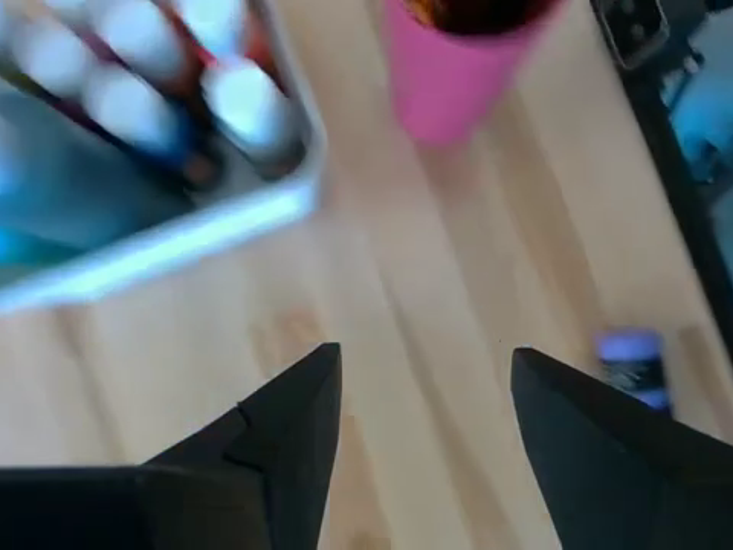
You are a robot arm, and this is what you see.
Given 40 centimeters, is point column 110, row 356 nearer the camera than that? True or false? True
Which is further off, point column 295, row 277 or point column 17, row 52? point column 295, row 277
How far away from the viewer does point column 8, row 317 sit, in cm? 30.9
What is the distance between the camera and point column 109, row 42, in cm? 21.2
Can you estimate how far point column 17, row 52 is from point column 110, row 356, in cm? 17.0
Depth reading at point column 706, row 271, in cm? 29.9
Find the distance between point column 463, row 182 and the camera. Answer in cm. 30.8
